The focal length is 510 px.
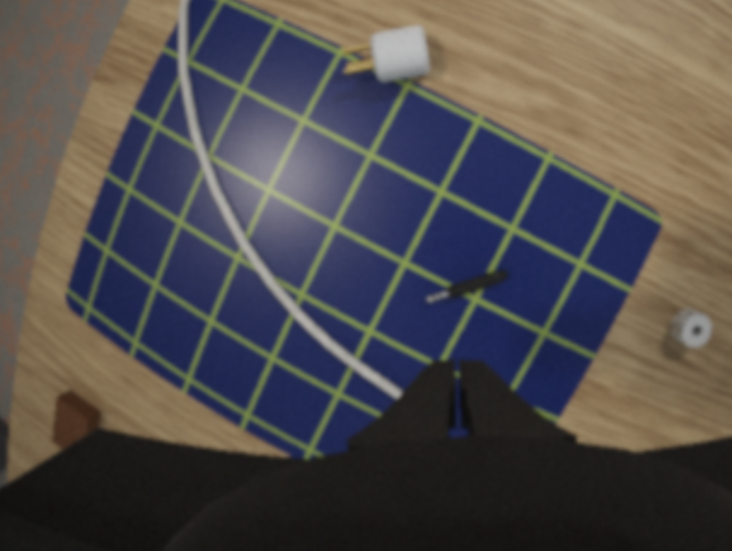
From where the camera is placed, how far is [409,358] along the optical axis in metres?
0.325

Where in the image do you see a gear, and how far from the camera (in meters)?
[694,329], 0.286 meters

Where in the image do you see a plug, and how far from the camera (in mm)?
(469, 286), 304 mm

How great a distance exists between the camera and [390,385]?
32.4 centimetres

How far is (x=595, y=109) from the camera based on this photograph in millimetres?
284

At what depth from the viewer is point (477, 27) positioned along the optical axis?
0.948ft

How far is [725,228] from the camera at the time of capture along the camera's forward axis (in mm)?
280

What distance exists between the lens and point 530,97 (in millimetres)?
290

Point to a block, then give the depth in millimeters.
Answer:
(73, 419), 357 millimeters

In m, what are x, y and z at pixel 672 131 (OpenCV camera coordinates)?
(0.196, -0.090, 0.278)

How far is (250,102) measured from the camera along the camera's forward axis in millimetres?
318

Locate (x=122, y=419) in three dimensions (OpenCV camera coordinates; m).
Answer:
(-0.197, 0.117, 0.371)

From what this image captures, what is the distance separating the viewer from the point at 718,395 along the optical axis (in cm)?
29.7
